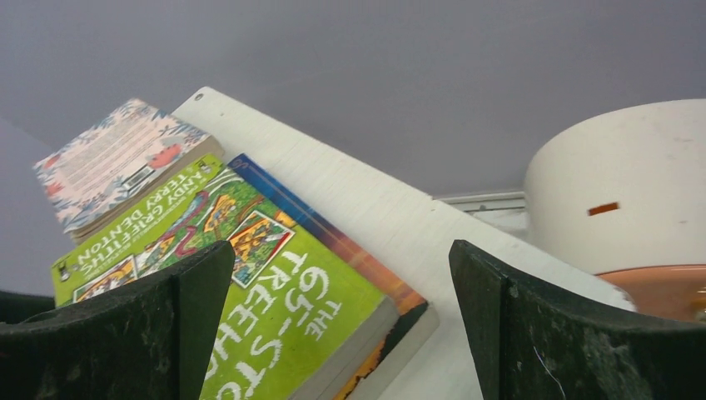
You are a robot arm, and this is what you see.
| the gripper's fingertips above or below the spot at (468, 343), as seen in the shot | above |
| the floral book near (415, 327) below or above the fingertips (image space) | below |
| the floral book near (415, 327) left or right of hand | right |
